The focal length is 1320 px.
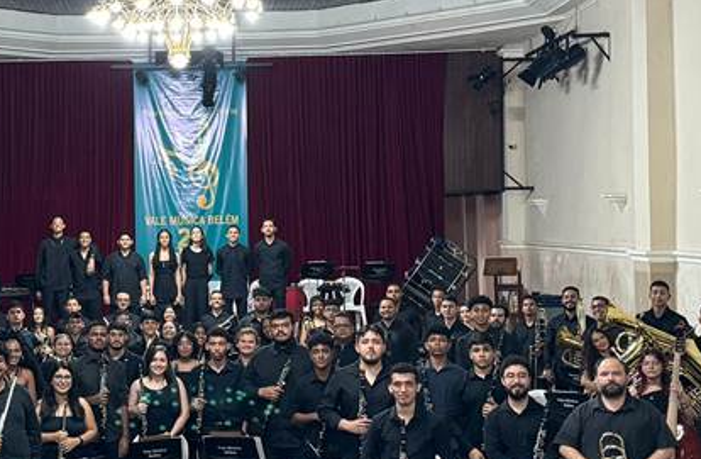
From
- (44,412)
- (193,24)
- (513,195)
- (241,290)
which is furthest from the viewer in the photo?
(513,195)

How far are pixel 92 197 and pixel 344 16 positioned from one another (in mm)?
4571

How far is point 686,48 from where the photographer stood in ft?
41.0

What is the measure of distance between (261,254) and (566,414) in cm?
824

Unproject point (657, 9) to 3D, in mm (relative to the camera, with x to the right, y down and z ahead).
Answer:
(2879, -2089, 12898)

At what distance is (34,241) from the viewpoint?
63.2 feet

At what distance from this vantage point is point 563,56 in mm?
15104

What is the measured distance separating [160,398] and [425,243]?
10.9 metres

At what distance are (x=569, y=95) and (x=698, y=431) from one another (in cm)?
826

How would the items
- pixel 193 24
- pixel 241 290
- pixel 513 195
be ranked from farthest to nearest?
pixel 513 195, pixel 241 290, pixel 193 24

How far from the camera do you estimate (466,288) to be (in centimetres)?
1896

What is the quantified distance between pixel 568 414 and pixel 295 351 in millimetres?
2141

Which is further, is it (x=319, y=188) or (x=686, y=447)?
(x=319, y=188)

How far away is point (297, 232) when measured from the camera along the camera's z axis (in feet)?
64.5

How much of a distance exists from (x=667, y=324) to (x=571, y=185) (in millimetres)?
5243

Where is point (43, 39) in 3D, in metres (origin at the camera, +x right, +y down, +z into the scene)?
(-4.33, -2.68, 18.25)

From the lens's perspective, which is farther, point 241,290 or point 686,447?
point 241,290

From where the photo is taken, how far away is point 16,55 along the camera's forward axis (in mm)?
18242

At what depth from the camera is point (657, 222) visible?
1287 centimetres

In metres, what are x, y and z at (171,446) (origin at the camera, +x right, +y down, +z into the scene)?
(-1.15, 1.40, 8.48)

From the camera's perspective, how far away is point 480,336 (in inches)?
416

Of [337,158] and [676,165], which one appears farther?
[337,158]

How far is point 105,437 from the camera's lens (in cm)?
903
